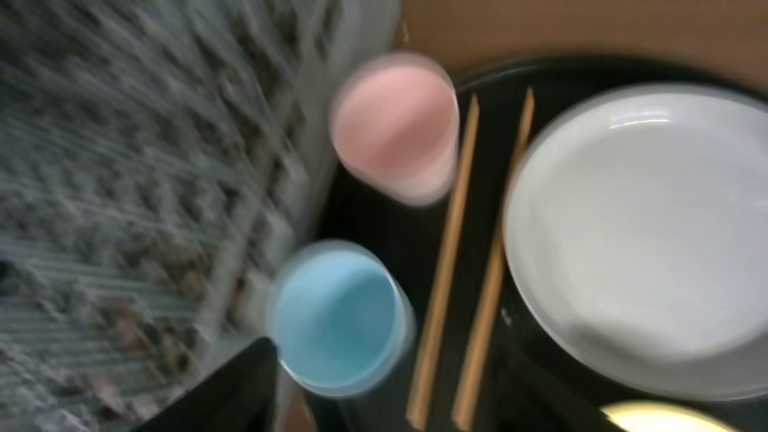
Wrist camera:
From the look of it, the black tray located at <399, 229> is 12.0 inches from the camera.
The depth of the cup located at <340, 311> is 9.5 inches.
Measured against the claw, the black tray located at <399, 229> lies right.
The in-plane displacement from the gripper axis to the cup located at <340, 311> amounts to 1.0 inches to the left and 3.3 inches down.
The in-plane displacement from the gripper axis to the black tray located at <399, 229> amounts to 0.5 inches to the right and 2.6 inches down.
